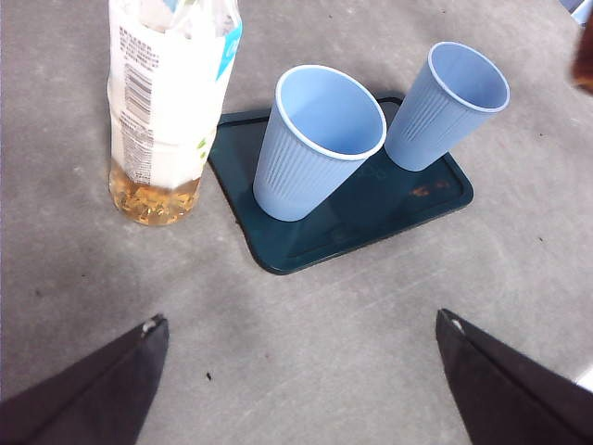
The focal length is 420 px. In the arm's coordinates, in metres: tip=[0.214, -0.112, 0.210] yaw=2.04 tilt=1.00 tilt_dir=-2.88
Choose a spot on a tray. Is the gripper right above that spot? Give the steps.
Tray: pixel (384, 199)
Where the gripper would land: (217, 434)
Offset right in the image ≈ 0.141 m
Offset up in the image ≈ 0.216 m
Image right, in the arm's axes = (cos(yaw), sin(yaw)) = (cos(2.04), sin(2.04)) = (-0.452, 0.892)
Image up, in the arm's axes = (-sin(yaw), cos(yaw)) = (-0.892, -0.452)
Move = offset right * image right + offset up * image up = 0.141 * (-0.452, 0.892) + 0.216 * (-0.892, -0.452) = (-0.256, 0.028) m
Goal = tip + move = (0.214, -0.112) + (-0.256, 0.028) = (-0.042, -0.084) m
Length of the move = sqrt((-0.256)^2 + 0.028^2) = 0.258 m
Lined up (within 0.02 m)? 0.258 >= 0.02, so no
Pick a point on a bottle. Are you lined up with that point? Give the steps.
Bottle: pixel (173, 46)
Where the gripper would land: (217, 434)
Offset right in the image ≈ -0.058 m
Offset up in the image ≈ 0.128 m
Image right, in the arm's axes = (cos(yaw), sin(yaw)) = (cos(2.04), sin(2.04)) = (-0.452, 0.892)
Image up, in the arm's axes = (-sin(yaw), cos(yaw)) = (-0.892, -0.452)
Move = offset right * image right + offset up * image up = -0.058 * (-0.452, 0.892) + 0.128 * (-0.892, -0.452) = (-0.088, -0.110) m
Goal = tip + move = (0.214, -0.112) + (-0.088, -0.110) = (0.126, -0.222) m
Length of the move = sqrt((-0.088)^2 + (-0.110)^2) = 0.141 m
Lined up (within 0.02 m)? 0.141 >= 0.02, so no
